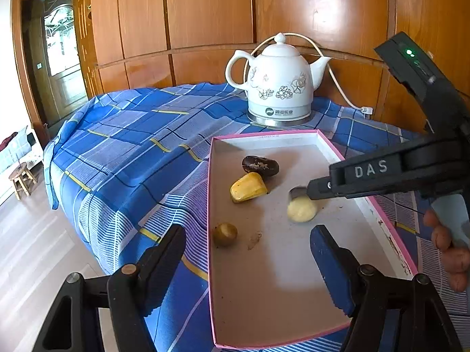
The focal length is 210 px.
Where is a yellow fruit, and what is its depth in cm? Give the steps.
Pixel: (249, 186)
Edges: (230, 192), (263, 181)
Apparent size = √((263 − 230)² + (192 − 181)²) = 35 px
Real size ≈ 4.1 cm
Depth = focal length × real size ÷ apparent size = 210 × 4.1 ÷ 35 = 24.6 cm
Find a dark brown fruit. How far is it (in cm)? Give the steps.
Pixel: (266, 168)
Edges: (242, 162), (278, 171)
Apparent size = √((278 − 242)² + (171 − 162)²) = 37 px
Real size ≈ 4.9 cm
Depth = focal length × real size ÷ apparent size = 210 × 4.9 ÷ 37 = 27.8 cm
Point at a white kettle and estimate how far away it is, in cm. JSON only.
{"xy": [282, 82], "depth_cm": 38.0}
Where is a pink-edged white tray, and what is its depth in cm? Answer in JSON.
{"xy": [268, 293], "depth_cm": 16.4}
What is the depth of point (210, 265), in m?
0.16
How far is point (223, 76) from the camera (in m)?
0.67
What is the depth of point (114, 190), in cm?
27.6
